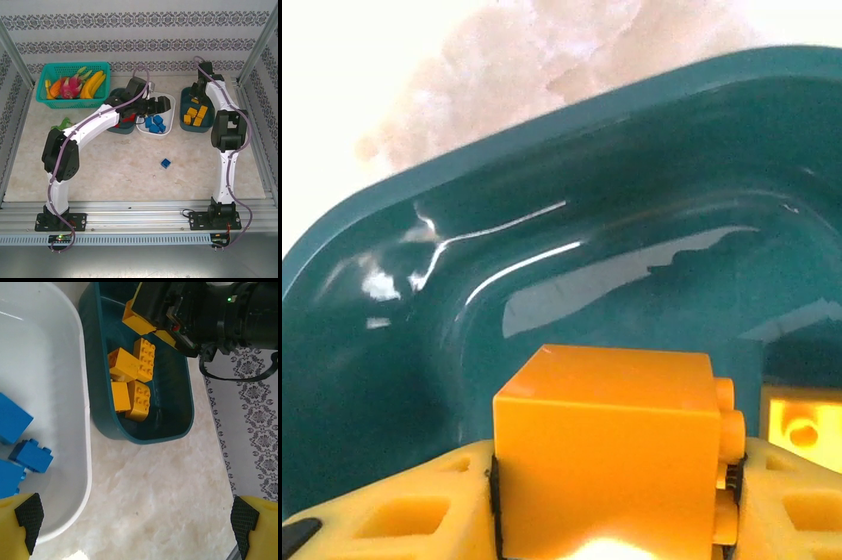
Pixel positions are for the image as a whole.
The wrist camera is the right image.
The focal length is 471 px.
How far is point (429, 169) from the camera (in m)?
0.093
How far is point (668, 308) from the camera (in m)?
0.149
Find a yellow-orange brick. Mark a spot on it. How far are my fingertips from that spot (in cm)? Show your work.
Where the fingertips would meet: pixel (616, 468), depth ~ 9.3 cm
Yellow-orange brick: pixel (609, 442), depth ~ 7.3 cm
Ahead = object depth - fingertip depth = 7.3 - 9.3 = -2.0 cm
Right of the fingertips ~ -0.1 cm
Down from the fingertips ~ -1.2 cm
Distance = sqrt(ahead**2 + right**2 + down**2) = sqrt((-2.0)**2 + (-0.1)**2 + (-1.2)**2) = 2.3 cm
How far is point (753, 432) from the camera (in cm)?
14.6
